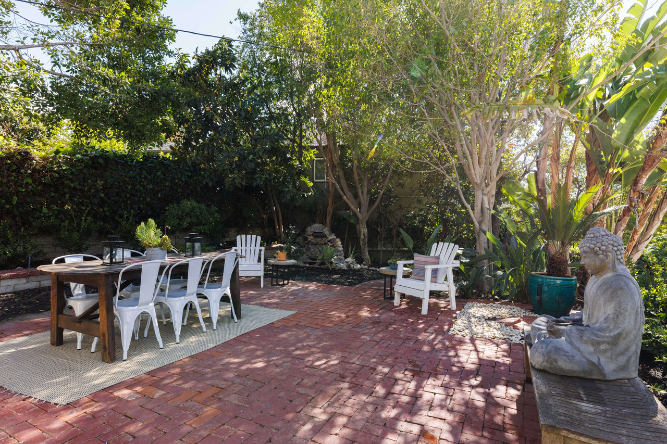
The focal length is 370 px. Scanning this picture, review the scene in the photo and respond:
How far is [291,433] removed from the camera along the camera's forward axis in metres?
2.43

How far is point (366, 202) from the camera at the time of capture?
10.3 metres

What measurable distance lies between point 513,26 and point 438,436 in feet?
18.4

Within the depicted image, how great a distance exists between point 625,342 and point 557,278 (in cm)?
316

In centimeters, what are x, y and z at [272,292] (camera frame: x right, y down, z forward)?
(-113, 130, 690)

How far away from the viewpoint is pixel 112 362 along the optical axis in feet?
11.6

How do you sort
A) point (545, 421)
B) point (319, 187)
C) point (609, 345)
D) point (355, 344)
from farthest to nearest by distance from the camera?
point (319, 187) > point (355, 344) > point (609, 345) > point (545, 421)

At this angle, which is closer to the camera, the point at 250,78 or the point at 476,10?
the point at 476,10

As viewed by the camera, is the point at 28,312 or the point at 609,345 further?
the point at 28,312

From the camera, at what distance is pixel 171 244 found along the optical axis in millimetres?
4555

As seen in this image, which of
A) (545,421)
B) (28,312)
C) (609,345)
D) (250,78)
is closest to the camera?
(545,421)

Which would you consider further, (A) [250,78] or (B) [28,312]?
(A) [250,78]

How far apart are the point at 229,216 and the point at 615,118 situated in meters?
8.99

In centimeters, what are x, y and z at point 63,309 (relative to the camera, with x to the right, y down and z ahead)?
(-289, 94, 399)

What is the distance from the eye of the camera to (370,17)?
6.30 meters

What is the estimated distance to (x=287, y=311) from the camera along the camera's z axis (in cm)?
557

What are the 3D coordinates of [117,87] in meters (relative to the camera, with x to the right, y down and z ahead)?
(-4.14, -2.59, 7.16)

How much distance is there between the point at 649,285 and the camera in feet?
12.0

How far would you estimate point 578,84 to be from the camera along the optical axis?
560 centimetres

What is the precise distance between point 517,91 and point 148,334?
6503 millimetres

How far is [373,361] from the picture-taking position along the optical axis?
3670 mm

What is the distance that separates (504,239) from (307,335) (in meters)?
6.56

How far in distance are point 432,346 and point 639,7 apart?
5987 mm
